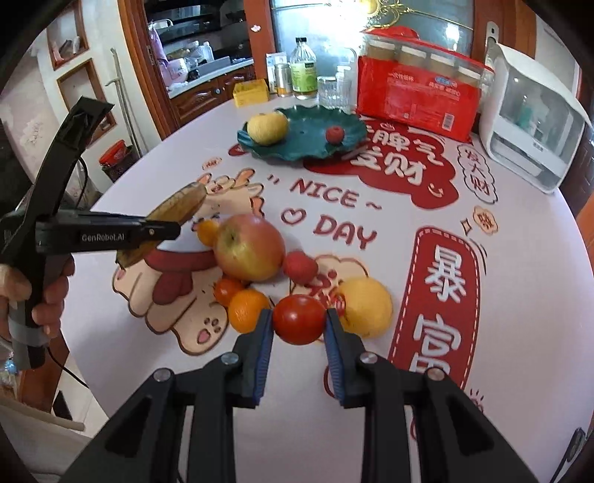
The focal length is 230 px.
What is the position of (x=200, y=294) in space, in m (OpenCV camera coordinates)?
(-0.105, 0.042, 0.227)

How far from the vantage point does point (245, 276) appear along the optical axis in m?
0.200

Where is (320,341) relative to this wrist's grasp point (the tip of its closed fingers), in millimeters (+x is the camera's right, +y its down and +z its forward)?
(19, 40, 63)

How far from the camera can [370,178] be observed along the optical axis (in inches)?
12.30

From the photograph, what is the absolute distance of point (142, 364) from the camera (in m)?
0.183

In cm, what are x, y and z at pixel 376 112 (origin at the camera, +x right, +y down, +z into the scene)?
(18.1, -33.1, 42.6)

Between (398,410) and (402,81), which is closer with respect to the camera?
(398,410)

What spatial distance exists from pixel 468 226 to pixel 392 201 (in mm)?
121

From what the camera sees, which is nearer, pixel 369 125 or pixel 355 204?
pixel 355 204

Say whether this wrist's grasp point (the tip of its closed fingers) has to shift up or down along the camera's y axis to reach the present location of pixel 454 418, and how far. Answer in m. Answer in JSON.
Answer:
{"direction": "down", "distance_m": 0.017}

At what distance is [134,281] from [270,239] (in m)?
0.201

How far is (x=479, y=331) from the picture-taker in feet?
0.568

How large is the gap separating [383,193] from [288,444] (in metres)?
0.314

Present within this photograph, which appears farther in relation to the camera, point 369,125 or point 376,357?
point 369,125

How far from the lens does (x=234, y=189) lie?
0.319 metres

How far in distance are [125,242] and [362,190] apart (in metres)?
0.283

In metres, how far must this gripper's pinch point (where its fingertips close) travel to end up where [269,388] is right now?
0.093

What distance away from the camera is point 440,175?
1.027ft

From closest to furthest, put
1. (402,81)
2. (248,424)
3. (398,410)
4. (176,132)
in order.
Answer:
(398,410), (248,424), (402,81), (176,132)

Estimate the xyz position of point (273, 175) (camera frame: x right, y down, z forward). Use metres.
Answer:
(-0.037, -0.121, 0.329)

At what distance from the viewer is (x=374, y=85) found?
0.371 meters

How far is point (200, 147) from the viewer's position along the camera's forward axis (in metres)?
0.423

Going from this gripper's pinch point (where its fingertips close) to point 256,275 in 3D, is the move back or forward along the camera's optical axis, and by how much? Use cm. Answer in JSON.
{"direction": "forward", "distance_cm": 7.1}

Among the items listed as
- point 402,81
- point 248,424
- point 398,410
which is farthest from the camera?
point 402,81

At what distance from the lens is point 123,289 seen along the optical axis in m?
0.236

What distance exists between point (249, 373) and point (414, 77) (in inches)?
21.36

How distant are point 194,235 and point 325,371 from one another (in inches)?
8.89
